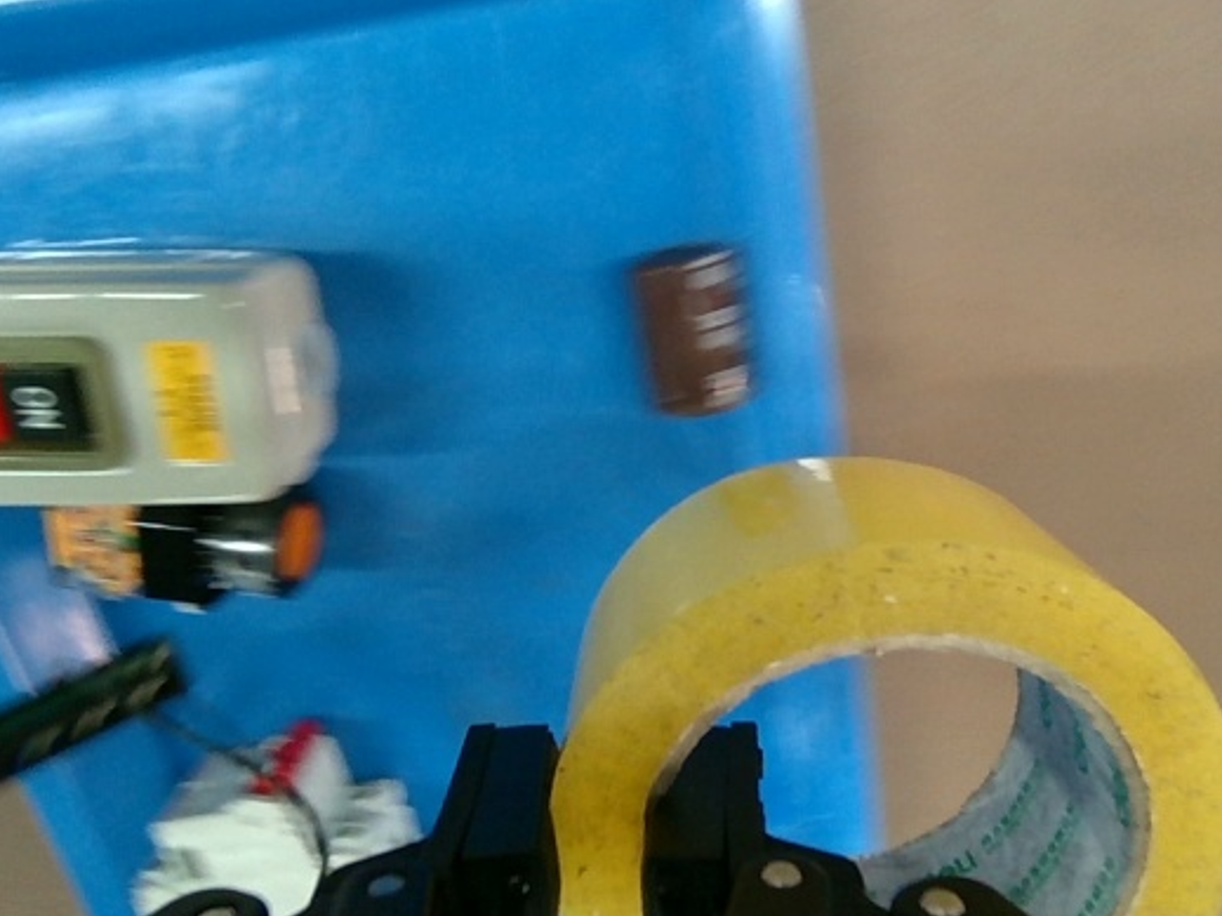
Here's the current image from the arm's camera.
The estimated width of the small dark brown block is 0.027 m.
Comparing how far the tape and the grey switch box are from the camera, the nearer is the grey switch box.
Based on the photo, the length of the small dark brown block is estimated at 0.044 m.
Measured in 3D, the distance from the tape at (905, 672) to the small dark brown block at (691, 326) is 0.150 m.
